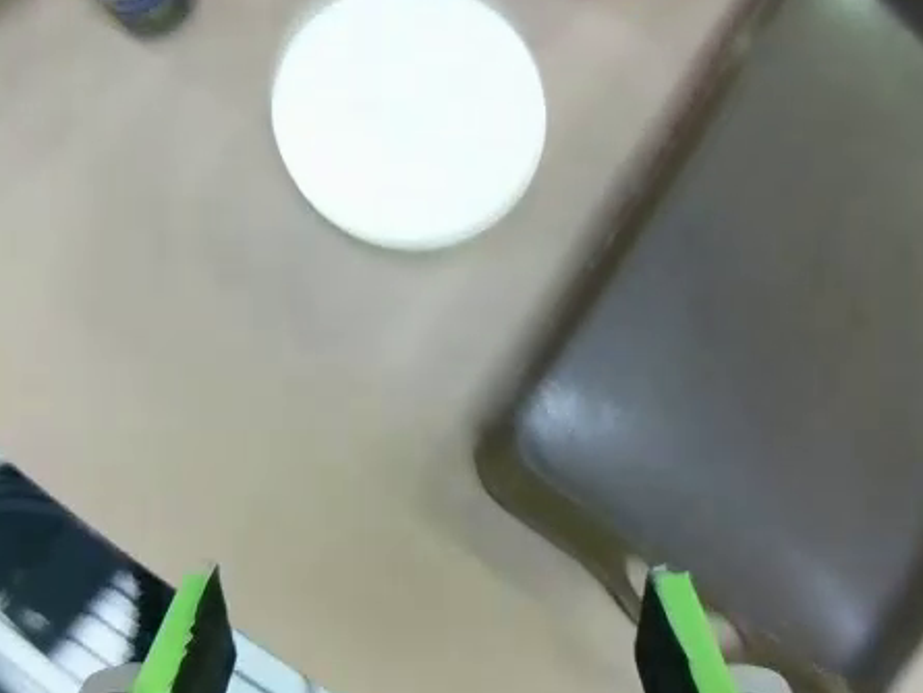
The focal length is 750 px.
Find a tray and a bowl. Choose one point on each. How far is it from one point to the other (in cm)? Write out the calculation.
Tray: pixel (828, 324), depth ≈ 35.8 cm
Bowl: pixel (409, 115), depth ≈ 30.4 cm
Offset in the image plane ≈ 23.4 cm
Depth offset = 35.8 - 30.4 = 5.4 cm
Distance = √(offset in the image plane² + depth offset²) = √(23.4² + 5.4²) = 24.0 cm
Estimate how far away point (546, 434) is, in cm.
35.7
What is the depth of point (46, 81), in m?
0.338
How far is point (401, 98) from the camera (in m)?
0.303
